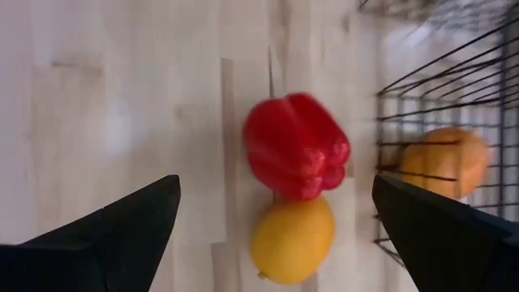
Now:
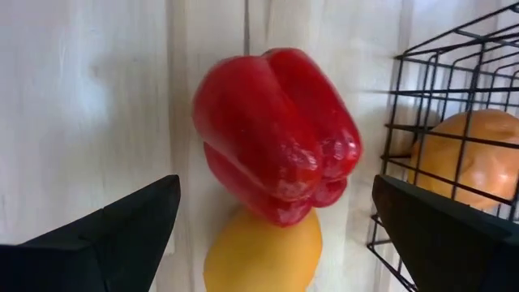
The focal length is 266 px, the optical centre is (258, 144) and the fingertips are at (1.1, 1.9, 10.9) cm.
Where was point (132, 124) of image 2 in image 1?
[200, 147]
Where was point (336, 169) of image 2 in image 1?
[337, 160]
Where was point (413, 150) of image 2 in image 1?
[399, 160]
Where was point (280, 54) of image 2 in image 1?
[295, 96]
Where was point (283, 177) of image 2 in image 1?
[304, 164]
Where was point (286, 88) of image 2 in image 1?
[300, 115]
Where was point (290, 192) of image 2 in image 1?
[309, 172]
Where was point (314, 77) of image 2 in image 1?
[317, 108]
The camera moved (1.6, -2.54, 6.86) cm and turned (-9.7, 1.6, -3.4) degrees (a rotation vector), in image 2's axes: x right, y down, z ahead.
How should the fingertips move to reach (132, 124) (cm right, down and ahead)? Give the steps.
Same point in image 1: (200, 147)
Lens distortion: small
With the camera's turn undone = (200, 147) rotated by (9.7, -1.6, 3.4) degrees = (193, 98)
Shift in x = 193 - 132 = 61 px
Pixels from centre = 193 - 258 = -65 px
Depth = (focal length * move right - pixels from centre * move ahead) / shift = (266 * 1.6 - (-65) * 6.86) / 61 = (425.6 - (-445.9)) / 61 = 871.5 / 61 = 14.3 cm
Right of the camera = (x - centre x) * depth / focal length = (132 - 258) * 14.3 / 266 = -6.8 cm
Down from the camera = (y - centre y) * depth / focal length = (124 - 144) * 14.3 / 266 = -1.1 cm
Offset = (right, down, depth) - fingertips = (-6.8, -1.1, 14.3) - (1.1, 1.9, 10.9) = (-7.9, -3.0, 3.4) cm
Between the fingers? no
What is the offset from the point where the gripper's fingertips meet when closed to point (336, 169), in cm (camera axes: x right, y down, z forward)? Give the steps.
Same point in image 1: (337, 160)
Lens distortion: small
With the camera's turn undone = (337, 160) rotated by (9.7, -1.6, 3.4) degrees = (329, 119)
Shift in y = 119 - 169 = -50 px
Pixels from centre = 119 - 144 = -25 px
Depth = (focal length * move down - pixels from centre * move ahead) / shift = (266 * (-2.54) - (-25) * 6.86) / (-50) = (-675.64 - (-171.5)) / (-50) = -504.14 / (-50) = 10.1 cm
Right of the camera = (x - centre x) * depth / focal length = (336 - 258) * 10.1 / 266 = 3.0 cm
Down from the camera = (y - centre y) * depth / focal length = (169 - 144) * 10.1 / 266 = 0.9 cm
Offset = (right, down, depth) - fingertips = (3.0, 0.9, 10.1) - (1.1, 1.9, 10.9) = (1.9, -1.0, -0.8) cm
Between the fingers? maybe
